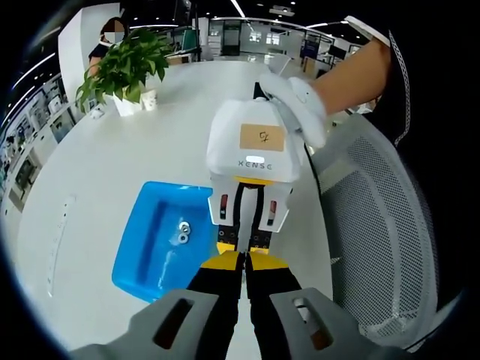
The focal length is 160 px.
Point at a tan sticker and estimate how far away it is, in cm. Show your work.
Position in the image: (256, 136)
Opposite edges: (241, 135), (283, 139)
Apparent size = √((283 - 241)² + (139 - 135)²) = 42 px
Real size ≈ 2.4 cm
Depth = focal length × real size / apparent size = 160 × 2.4 / 42 = 9.1 cm
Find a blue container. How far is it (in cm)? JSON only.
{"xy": [154, 264], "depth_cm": 18.3}
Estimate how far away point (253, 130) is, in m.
0.088
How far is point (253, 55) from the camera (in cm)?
409.1
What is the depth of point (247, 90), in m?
0.623
